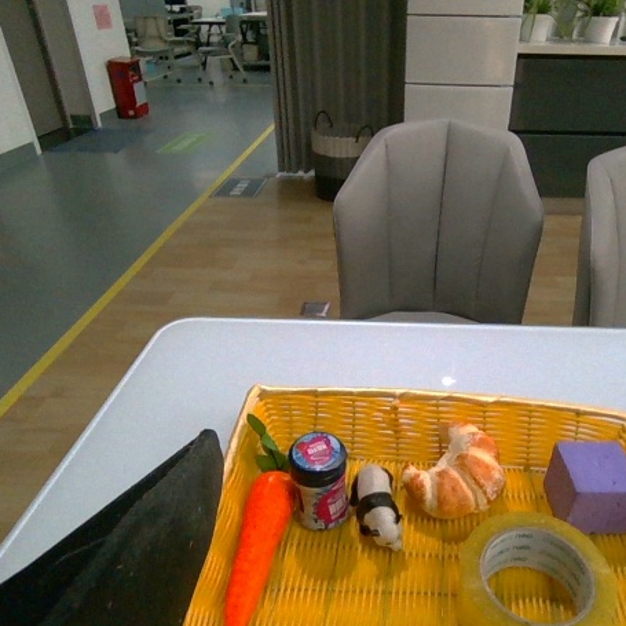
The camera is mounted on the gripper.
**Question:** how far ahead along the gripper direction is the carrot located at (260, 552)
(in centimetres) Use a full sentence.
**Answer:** Counting only the direction the gripper points, the carrot located at (260, 552) is ahead of the jaw tips by 21 cm.

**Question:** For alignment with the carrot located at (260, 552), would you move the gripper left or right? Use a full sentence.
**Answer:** To grasp the carrot located at (260, 552), the jaws have to slide left.

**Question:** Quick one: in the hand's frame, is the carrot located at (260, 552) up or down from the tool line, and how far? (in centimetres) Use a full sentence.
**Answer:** The up/down move of the end effector in its own frame that lines it up with the carrot located at (260, 552) is 29 cm down.

